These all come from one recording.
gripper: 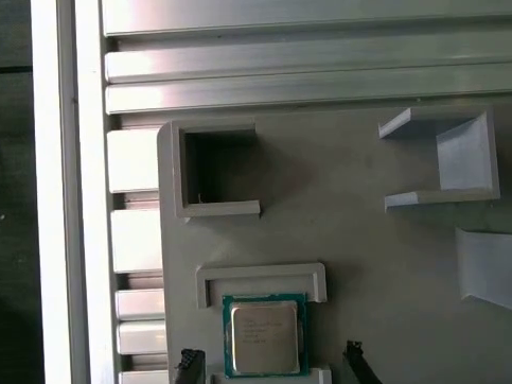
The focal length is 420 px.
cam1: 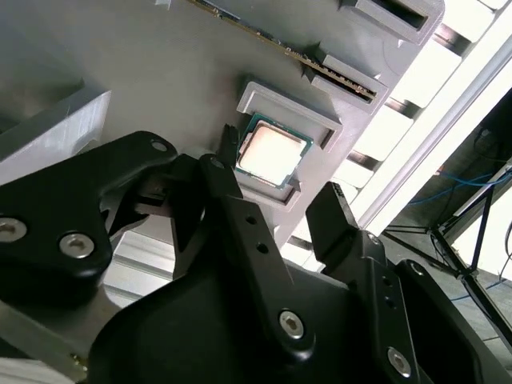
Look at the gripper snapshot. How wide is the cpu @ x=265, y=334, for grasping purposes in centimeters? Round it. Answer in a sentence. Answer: The estimated width of the cpu @ x=265, y=334 is 4 centimetres.
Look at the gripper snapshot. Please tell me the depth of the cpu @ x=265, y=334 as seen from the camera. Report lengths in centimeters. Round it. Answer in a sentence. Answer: The camera sees the cpu @ x=265, y=334 at a depth of 19 centimetres.
